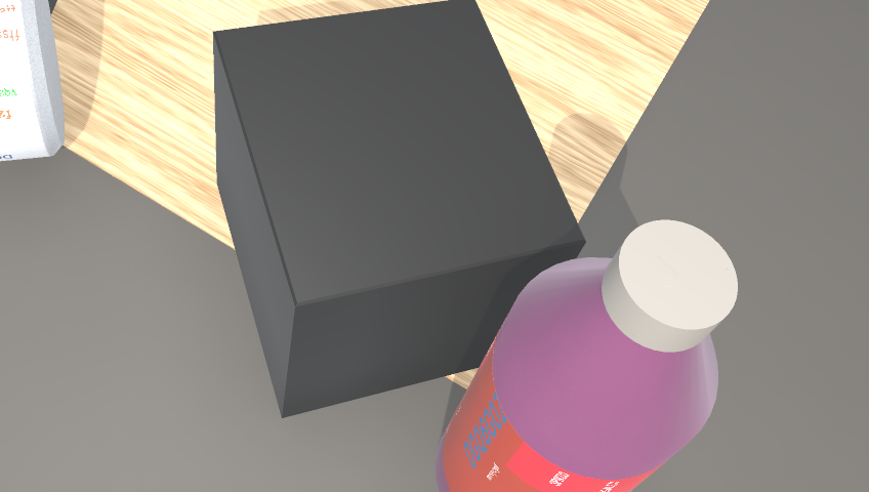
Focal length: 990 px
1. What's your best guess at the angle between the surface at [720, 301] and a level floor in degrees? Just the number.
0
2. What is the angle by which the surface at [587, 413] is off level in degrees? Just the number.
60
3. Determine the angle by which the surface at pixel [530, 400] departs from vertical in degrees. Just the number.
29
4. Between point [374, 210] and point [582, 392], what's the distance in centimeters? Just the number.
9.1
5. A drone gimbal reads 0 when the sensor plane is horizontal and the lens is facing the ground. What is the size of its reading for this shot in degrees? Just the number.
32
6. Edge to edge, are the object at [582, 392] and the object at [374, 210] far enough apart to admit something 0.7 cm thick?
yes
